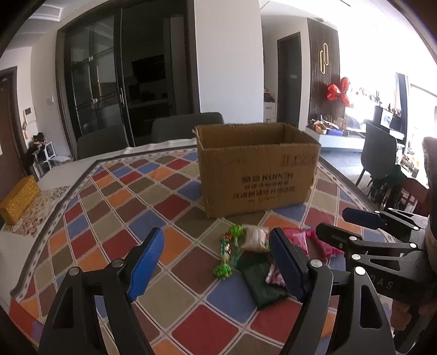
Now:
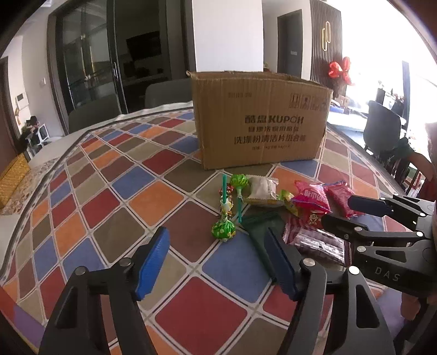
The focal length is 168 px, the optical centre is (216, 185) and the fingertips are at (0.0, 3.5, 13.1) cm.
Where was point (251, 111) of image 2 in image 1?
[247, 173]
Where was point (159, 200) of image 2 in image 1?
[171, 244]
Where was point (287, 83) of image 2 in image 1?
[278, 147]
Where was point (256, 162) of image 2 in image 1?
[252, 210]
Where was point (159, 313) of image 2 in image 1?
[174, 330]
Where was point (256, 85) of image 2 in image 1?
[251, 153]
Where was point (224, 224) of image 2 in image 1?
[223, 268]
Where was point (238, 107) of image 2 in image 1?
[236, 171]
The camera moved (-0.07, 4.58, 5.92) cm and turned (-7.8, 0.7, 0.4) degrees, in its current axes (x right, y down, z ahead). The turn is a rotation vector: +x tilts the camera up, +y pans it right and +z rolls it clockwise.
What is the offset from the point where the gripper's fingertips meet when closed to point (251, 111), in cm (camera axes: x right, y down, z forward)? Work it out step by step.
Match in image 1: (247, 173)
Lens distortion: too large to triangulate
Depth by eye ≈ 21.6 cm
Right of the camera ≈ 4.9 cm
Down from the camera ≈ -10.5 cm
Offset = (right, down, depth) − fingertips = (4.9, -10.5, 21.6) − (0.0, 3.5, 13.1) = (4.9, -14.0, 8.5) cm
Would closing now pinch that exact spot? no
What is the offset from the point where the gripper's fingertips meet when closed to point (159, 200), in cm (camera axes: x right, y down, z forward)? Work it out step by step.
Match in image 1: (171, 244)
Lens distortion: too large to triangulate
Depth by eye ≈ 23.8 cm
Right of the camera ≈ -8.5 cm
Down from the camera ≈ 2.2 cm
Offset = (right, down, depth) − fingertips = (-8.5, 2.2, 23.8) − (0.0, 3.5, 13.1) = (-8.5, -1.3, 10.7) cm
Would closing now pinch that exact spot? no
